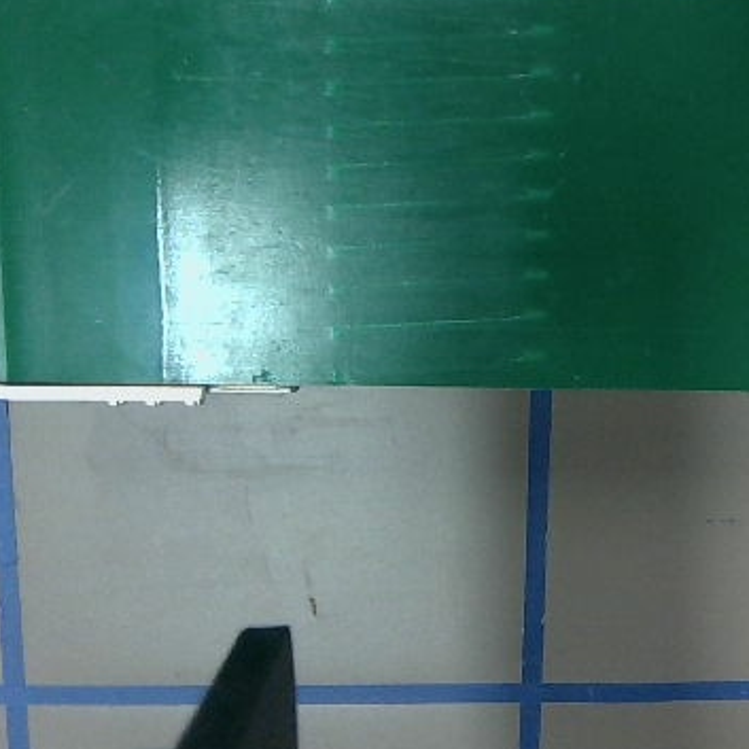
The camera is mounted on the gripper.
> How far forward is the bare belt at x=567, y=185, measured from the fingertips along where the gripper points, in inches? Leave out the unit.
8.5
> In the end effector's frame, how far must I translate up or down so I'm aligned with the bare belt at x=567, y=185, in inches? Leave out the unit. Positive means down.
-3.0
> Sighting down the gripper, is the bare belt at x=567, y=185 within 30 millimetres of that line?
Nope.
